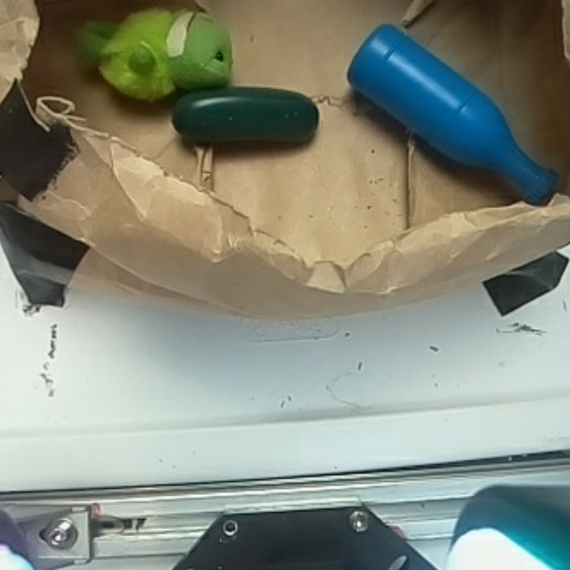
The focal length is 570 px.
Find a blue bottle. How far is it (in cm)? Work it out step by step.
Location: (397, 74)
Endpoints: (436, 148), (478, 92)
Span in the image = sqrt((478 - 436)^2 + (148 - 92)^2) = 70 px
Real span ≈ 3.1 cm
Distance = focal length * real span / span in the image = 570 * 3.1 / 70 = 25.2 cm
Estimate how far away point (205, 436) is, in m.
0.278
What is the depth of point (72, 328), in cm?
28.5
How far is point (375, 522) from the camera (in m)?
0.257
